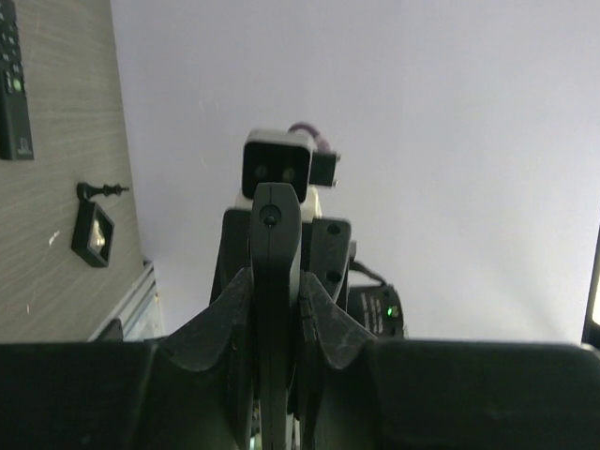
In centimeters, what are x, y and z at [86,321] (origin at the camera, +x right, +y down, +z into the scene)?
(-28.3, 12.8, 52.2)

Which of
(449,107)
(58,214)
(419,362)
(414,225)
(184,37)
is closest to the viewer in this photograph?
(419,362)

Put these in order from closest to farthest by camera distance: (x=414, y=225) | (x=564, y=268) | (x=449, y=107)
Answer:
(x=449, y=107) < (x=414, y=225) < (x=564, y=268)

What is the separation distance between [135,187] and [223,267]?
0.619m

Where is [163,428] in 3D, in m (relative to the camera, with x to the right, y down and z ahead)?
(-0.014, 0.021, 0.040)

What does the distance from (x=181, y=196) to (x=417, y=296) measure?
53.1 cm

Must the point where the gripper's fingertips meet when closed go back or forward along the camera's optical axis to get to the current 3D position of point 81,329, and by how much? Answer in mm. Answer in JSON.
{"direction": "forward", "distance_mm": 356}

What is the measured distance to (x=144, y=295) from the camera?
749mm

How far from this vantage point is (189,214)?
781mm

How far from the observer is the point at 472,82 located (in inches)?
29.97

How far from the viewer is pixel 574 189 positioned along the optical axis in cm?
83.6

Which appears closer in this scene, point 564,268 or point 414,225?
point 414,225

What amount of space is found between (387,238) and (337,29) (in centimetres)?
40.5

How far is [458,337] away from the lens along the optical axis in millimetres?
908

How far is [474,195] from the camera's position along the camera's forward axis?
82.0 cm

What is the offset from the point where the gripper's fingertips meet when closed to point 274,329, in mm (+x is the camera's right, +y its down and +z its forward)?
(3, 9, -40)

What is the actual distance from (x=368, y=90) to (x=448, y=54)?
0.156 m

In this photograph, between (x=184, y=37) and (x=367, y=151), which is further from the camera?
(x=367, y=151)

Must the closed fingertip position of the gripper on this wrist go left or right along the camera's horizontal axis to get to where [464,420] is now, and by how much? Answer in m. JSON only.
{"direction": "right", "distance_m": 0.023}

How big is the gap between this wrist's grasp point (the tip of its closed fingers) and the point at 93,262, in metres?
0.469

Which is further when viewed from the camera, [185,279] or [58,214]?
[185,279]

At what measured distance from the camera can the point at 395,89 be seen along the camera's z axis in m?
0.753

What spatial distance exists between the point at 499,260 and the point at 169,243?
68.1 centimetres

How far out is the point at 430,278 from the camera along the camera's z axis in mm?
863

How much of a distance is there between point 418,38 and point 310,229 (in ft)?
2.092

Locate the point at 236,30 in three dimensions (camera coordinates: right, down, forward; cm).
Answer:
(-11.1, -34.0, 70.2)

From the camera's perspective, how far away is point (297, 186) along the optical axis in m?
0.263
